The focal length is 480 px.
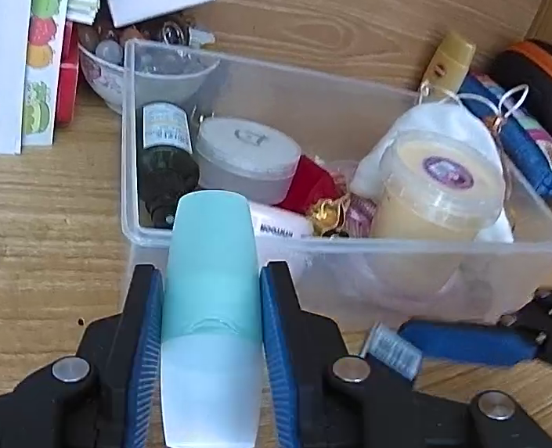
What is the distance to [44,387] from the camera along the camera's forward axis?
7.3 centimetres

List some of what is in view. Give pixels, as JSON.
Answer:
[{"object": "clear plastic bin", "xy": [340, 263]}]

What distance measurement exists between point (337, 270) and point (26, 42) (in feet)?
0.66

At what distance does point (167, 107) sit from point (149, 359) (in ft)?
0.70

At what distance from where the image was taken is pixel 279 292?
109 mm

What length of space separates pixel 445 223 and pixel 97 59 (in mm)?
227

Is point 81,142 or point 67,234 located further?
point 81,142

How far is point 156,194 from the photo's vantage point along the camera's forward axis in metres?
0.24

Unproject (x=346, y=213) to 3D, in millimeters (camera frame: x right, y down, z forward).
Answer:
(41, -6, 281)

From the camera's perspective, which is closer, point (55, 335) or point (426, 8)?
point (55, 335)

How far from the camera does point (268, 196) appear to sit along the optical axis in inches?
11.08

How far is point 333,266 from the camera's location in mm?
200

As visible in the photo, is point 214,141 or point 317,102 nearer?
point 214,141

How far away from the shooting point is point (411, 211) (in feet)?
0.72

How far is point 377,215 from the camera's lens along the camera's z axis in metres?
0.25

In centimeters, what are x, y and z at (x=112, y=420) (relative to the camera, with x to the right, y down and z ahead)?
(-2.6, 3.4, 7.2)

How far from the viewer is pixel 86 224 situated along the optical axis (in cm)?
24.9

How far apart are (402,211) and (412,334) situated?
0.190 feet
